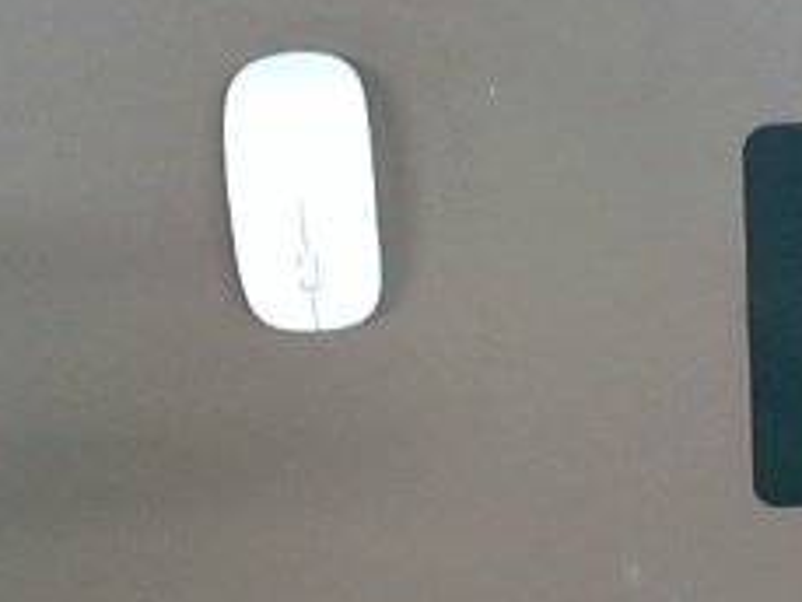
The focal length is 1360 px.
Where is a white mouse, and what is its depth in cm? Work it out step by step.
Location: (299, 120)
Edge pixels: (289, 52), (313, 332)
Apparent size = √((313 - 289)² + (332 - 52)²) = 281 px
Real size ≈ 11.3 cm
Depth = focal length · real size / apparent size = 1360 · 11.3 / 281 = 54.7 cm
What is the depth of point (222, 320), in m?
0.56
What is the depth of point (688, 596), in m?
0.58
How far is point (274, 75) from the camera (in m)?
0.54
